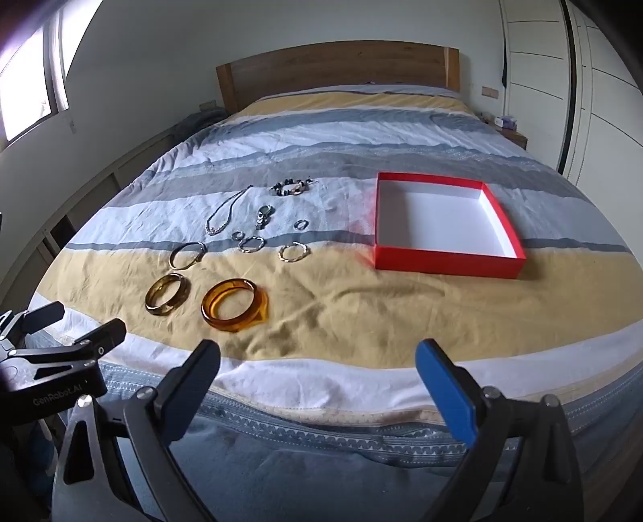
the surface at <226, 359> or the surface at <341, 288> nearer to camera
the surface at <226, 359>
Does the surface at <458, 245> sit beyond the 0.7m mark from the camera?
no
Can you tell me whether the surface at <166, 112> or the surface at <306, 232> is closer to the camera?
the surface at <306, 232>
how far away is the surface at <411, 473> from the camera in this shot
about 0.124m
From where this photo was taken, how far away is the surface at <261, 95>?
about 1.550m
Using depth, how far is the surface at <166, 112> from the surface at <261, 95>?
about 0.828m
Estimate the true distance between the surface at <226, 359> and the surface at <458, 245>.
about 0.334m
